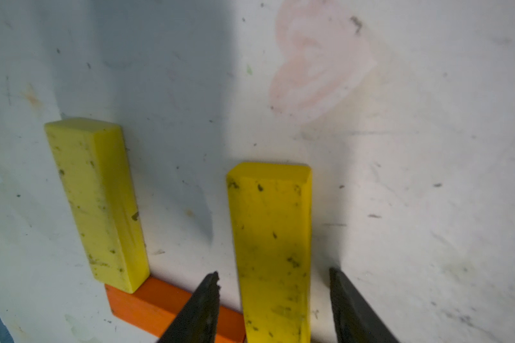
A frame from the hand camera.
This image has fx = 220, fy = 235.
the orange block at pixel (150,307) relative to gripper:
Left by 67 mm; down by 35 mm; forward by 9 mm.
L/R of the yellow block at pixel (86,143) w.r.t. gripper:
Left.
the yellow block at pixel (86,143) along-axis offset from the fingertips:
20 mm.
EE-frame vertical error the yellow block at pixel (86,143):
Up by 52 mm.
